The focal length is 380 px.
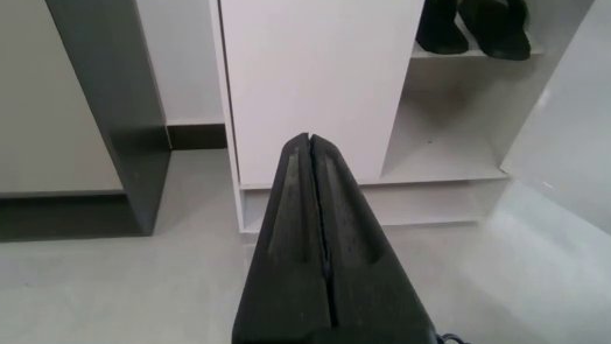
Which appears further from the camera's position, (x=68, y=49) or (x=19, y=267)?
(x=19, y=267)

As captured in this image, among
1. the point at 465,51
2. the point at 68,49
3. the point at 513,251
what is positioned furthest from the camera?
the point at 513,251

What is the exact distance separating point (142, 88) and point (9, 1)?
29.5cm

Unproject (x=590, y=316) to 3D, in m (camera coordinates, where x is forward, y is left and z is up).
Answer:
(0.647, -0.461, -0.235)

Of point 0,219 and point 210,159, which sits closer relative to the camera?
point 0,219

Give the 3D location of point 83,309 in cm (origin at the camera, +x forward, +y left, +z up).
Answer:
(58.9, 36.0, -22.3)

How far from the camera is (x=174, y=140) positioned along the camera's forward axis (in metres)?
0.842

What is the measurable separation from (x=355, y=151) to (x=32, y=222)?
1.925ft

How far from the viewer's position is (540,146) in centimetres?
59.5

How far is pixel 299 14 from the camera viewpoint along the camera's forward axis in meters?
0.429

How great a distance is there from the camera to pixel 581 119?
0.536 m

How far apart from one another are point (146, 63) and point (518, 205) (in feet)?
2.571

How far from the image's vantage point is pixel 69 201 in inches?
26.78

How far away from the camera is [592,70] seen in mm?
502

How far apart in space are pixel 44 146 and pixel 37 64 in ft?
0.441

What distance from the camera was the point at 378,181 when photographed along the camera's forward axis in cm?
64.0

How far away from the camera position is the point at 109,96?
0.527 metres

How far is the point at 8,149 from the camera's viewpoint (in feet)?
1.685

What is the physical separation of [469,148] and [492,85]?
11.9cm

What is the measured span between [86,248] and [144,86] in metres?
0.314

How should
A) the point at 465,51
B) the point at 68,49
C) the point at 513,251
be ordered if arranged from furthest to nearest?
the point at 513,251, the point at 465,51, the point at 68,49

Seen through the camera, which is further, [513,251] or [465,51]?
[513,251]

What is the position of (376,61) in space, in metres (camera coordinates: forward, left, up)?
(0.482, -0.088, 0.141)
